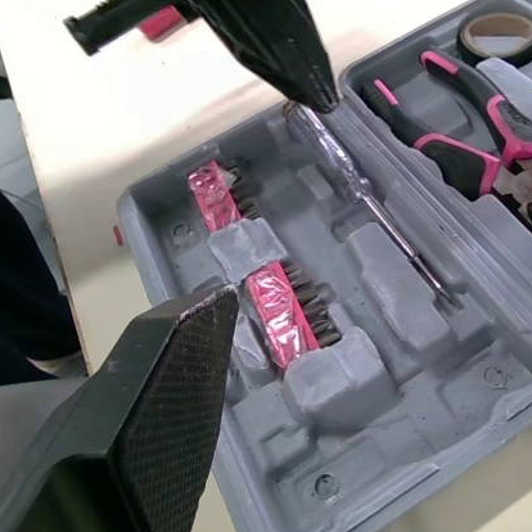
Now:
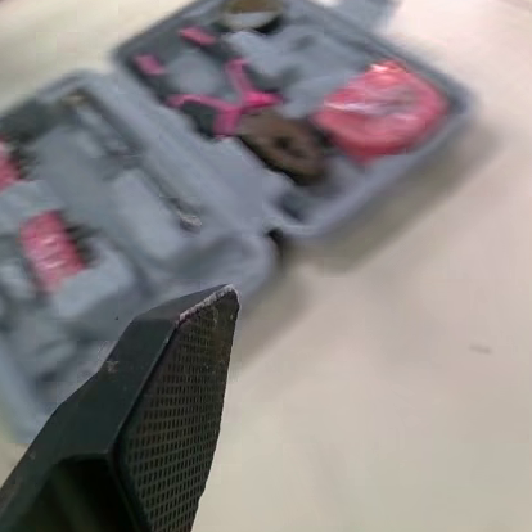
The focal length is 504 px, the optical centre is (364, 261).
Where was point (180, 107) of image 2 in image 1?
[422, 149]
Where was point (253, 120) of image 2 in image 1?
[518, 176]
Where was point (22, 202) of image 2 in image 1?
[246, 245]
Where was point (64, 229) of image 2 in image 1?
[294, 287]
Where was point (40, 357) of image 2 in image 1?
[269, 446]
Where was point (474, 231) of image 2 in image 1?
out of view
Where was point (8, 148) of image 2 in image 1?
[231, 175]
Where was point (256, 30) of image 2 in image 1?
[508, 59]
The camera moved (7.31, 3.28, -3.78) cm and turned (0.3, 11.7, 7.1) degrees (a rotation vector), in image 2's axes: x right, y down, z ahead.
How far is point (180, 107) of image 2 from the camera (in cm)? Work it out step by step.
In image 1: (422, 149)
Lens distortion: small
With the camera's turn undone = (422, 149) rotated by (-0.3, -11.7, -7.1) degrees = (305, 152)
Disparity in x = 305 - 180 = 125 px
Pixels from centre = 305 - 364 = -59 px
Depth = (focal length * move right - pixels from centre * move ahead) / disparity = (504 * 7.31 - (-59) * (-3.78)) / 125 = (3684.24 - 223.02) / 125 = 3461.22 / 125 = 27.7 cm
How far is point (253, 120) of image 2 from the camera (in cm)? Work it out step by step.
In image 1: (518, 176)
Lens distortion: small
With the camera's turn undone = (518, 176) rotated by (-0.3, -11.7, -7.1) degrees = (400, 170)
Disparity in x = 400 - 253 = 147 px
Pixels from centre = 400 - 364 = 36 px
Depth = (focal length * move right - pixels from centre * move ahead) / disparity = (504 * 7.31 - 36 * (-3.78)) / 147 = (3684.24 - (-136.08)) / 147 = 3820.32 / 147 = 26.0 cm
